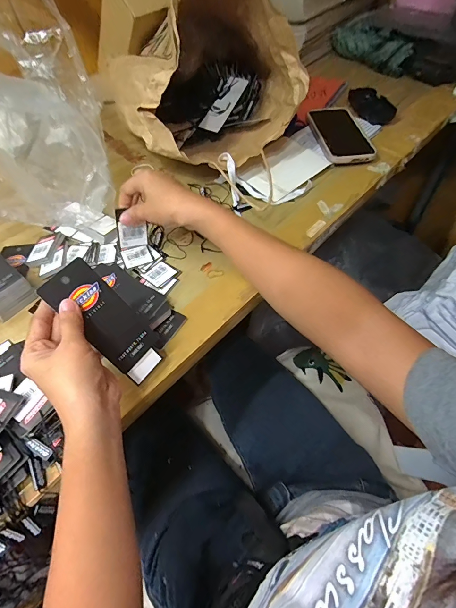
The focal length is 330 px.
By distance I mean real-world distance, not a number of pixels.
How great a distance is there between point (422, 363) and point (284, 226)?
0.871 feet

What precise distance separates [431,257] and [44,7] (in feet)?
3.59

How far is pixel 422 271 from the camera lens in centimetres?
103.8

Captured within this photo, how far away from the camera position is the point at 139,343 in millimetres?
326

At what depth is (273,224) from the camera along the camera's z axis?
0.46 metres

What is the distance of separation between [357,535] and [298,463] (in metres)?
0.23

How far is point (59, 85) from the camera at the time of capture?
14.71 inches

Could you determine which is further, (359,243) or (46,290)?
(359,243)

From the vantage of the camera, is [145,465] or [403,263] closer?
[145,465]

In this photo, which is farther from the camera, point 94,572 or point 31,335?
point 31,335

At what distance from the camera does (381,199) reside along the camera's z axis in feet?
3.79

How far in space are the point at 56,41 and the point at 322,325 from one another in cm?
43.1

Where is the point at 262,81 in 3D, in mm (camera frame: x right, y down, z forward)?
(61, -397, 586)

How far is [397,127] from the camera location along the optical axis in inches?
22.90

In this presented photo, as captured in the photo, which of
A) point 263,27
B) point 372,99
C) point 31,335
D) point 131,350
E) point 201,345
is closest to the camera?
point 31,335

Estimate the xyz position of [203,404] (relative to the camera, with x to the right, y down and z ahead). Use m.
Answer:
(-0.047, 0.191, 0.625)

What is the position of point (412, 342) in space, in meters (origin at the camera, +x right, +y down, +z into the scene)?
(0.162, 0.033, 0.288)

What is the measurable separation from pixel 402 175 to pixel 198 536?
1.12 m

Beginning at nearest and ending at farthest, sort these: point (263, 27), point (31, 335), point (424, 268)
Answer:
point (31, 335) < point (263, 27) < point (424, 268)

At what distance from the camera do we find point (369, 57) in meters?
0.71

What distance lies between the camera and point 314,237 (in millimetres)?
454

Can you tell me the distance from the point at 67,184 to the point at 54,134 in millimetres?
68

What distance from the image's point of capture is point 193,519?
408mm
